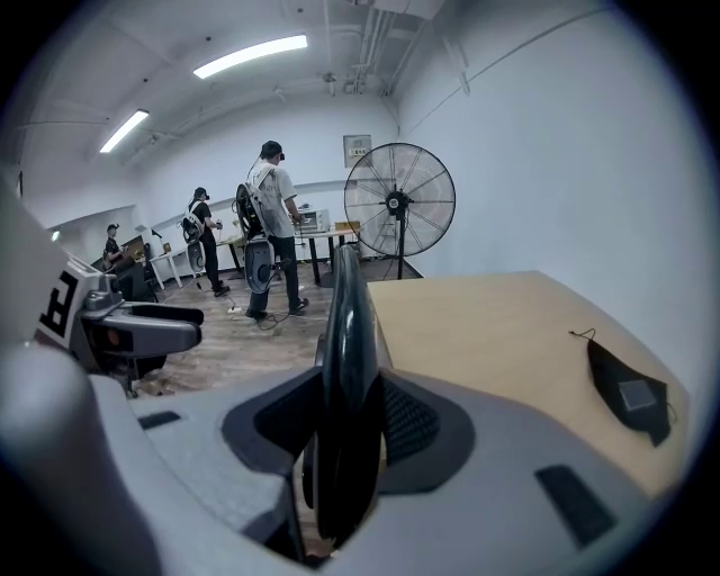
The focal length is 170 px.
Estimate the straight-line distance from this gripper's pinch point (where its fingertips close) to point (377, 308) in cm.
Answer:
41.5

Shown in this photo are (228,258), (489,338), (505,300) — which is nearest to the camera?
(489,338)

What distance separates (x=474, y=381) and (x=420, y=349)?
13.2cm

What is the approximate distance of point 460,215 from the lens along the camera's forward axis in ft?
4.492

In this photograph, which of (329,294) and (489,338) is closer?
(489,338)

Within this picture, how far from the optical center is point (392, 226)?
3.970 feet

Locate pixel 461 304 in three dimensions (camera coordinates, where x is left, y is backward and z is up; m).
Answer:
(-0.367, -0.490, -0.049)

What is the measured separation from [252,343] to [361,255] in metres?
2.437

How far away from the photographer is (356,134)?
2305mm

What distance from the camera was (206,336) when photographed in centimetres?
151.2

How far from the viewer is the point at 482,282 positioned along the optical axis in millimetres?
608

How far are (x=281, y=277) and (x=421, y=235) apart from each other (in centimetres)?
240.9

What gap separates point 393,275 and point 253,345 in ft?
6.973

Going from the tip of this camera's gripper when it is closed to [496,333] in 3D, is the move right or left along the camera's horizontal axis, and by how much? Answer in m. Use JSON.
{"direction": "right", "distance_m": 0.397}

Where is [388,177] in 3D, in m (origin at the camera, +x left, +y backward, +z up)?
(-0.275, -1.027, 0.770)

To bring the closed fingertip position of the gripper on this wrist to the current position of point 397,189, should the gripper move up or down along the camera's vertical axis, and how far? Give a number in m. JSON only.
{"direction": "up", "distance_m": 0.743}

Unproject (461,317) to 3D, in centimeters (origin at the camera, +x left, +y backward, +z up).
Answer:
(-32.6, -43.3, -8.2)

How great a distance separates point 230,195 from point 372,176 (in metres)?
3.040

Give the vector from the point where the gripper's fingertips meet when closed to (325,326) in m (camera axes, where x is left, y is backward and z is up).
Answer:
(0.216, -1.516, -0.313)

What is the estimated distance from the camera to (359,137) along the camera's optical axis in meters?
2.335

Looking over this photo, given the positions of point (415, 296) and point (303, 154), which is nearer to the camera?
point (415, 296)

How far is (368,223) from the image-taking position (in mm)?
1252

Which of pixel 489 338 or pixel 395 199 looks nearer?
pixel 489 338

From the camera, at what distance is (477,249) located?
1229mm

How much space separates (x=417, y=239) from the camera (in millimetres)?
1149

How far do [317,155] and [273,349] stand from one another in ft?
9.935

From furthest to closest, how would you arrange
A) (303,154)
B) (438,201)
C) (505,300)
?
1. (303,154)
2. (438,201)
3. (505,300)
